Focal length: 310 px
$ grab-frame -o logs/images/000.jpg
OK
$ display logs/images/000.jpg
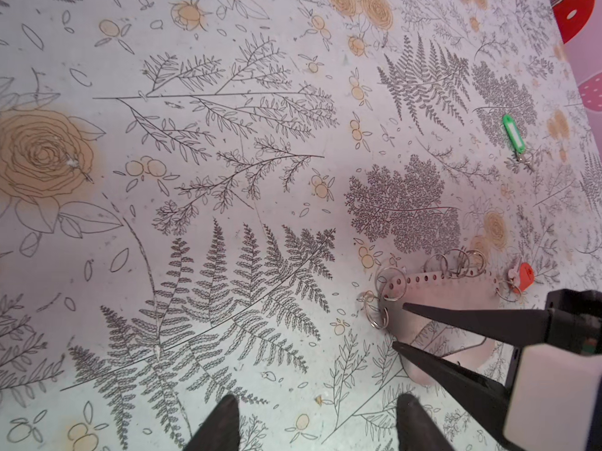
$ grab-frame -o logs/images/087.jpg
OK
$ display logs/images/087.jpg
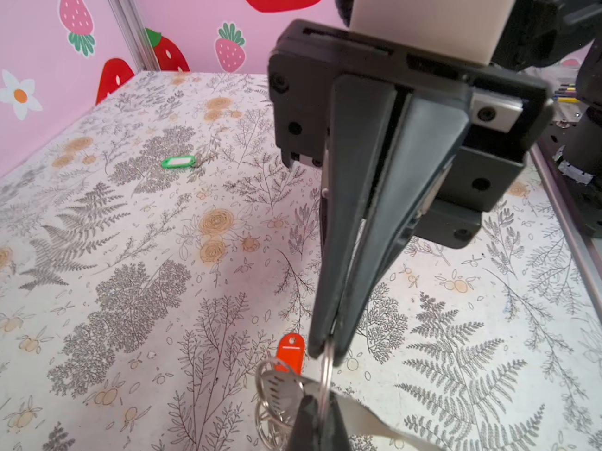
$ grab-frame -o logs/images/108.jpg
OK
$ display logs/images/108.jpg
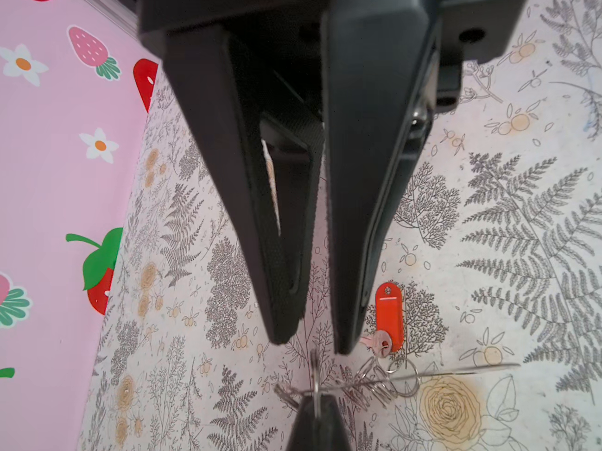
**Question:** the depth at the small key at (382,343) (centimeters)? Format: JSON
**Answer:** {"result_cm": 23.4}

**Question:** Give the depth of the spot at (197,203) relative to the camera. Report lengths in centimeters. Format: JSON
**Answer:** {"result_cm": 45.2}

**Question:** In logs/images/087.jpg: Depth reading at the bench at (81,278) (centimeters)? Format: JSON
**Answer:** {"result_cm": 32.8}

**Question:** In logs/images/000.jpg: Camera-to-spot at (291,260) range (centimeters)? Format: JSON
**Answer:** {"result_cm": 20.3}

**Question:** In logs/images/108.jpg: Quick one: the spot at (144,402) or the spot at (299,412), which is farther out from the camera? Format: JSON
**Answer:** {"result": "spot at (144,402)"}

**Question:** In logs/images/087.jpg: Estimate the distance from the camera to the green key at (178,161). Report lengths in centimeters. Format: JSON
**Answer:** {"result_cm": 44.6}

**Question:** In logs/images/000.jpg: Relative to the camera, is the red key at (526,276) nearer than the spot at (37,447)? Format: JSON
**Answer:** {"result": false}

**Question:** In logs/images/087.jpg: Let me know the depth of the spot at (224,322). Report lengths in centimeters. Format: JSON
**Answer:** {"result_cm": 27.8}

